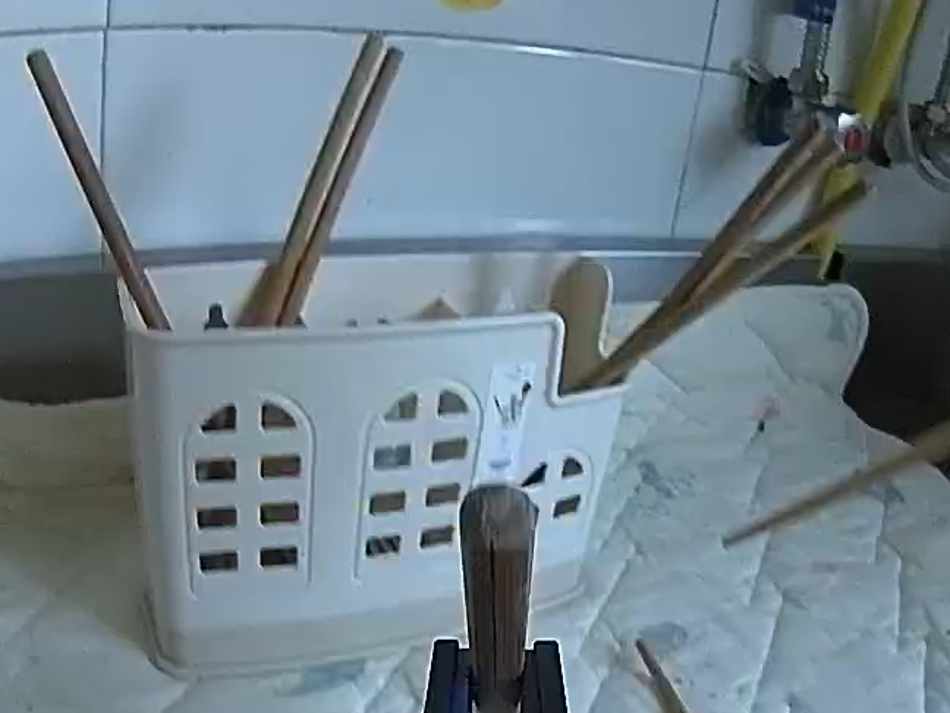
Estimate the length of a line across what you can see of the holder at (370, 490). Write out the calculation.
Actual size ≈ 15.5 cm
Edges: (364, 255), (399, 645)
Size in the image = √((399 - 364)² + (645 - 255)²) = 392 px
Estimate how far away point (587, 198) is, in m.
0.506
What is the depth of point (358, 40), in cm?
40.3
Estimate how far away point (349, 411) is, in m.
0.299
